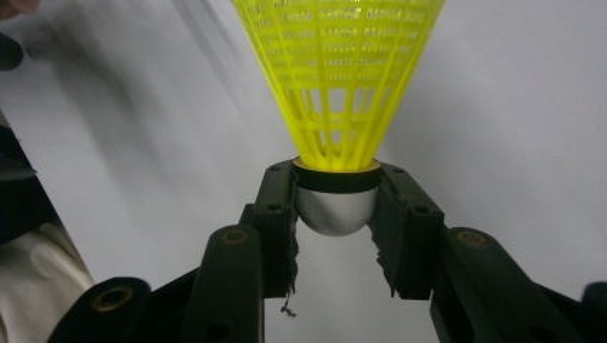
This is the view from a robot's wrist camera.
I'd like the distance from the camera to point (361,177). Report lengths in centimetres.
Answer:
Around 8.5 centimetres.
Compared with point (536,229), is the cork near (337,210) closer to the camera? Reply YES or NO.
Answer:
YES.
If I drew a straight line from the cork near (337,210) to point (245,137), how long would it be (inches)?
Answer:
Around 6.0 inches.
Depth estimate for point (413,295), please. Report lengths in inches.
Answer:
Around 3.1 inches.
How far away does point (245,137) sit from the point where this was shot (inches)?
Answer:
Around 8.9 inches.
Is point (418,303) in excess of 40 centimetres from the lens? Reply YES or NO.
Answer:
NO.
